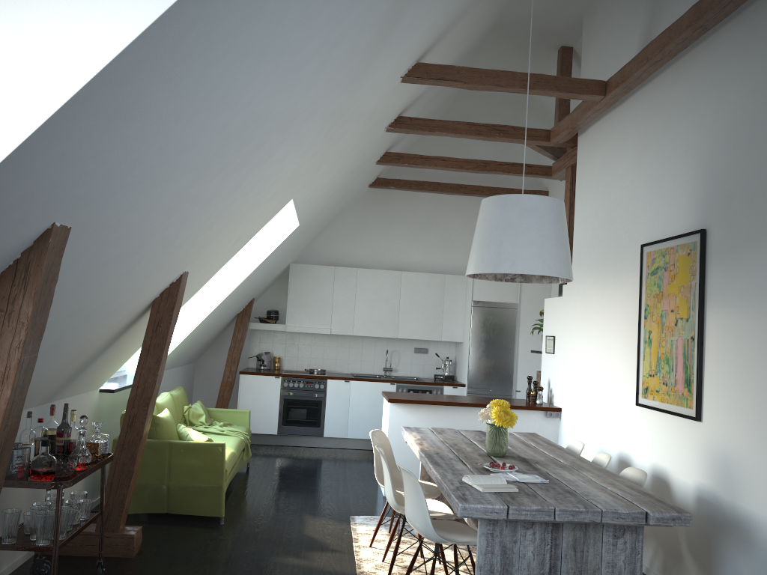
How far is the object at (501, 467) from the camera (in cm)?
388.9
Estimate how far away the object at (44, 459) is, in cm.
326.3
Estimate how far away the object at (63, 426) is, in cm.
369.3
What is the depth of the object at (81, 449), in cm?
355.9
